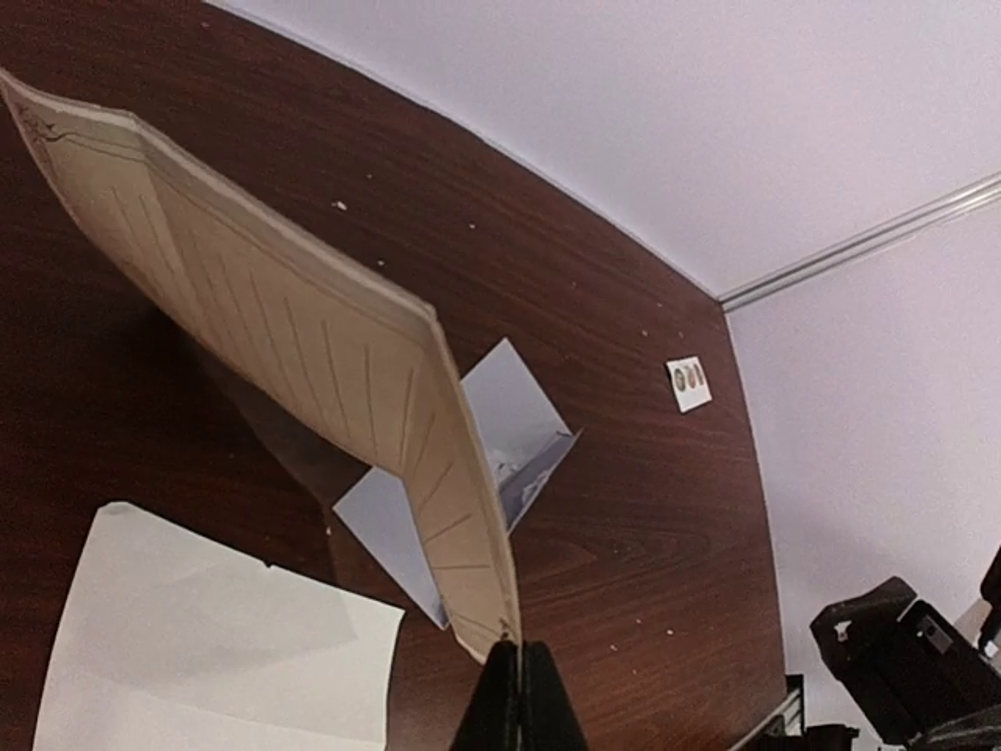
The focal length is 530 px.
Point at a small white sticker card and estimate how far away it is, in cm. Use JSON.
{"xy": [685, 374], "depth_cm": 69.6}
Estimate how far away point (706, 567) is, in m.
0.59
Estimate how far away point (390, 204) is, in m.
0.41
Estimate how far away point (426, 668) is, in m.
0.30
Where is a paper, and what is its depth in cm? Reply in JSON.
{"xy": [193, 648], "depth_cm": 21.0}
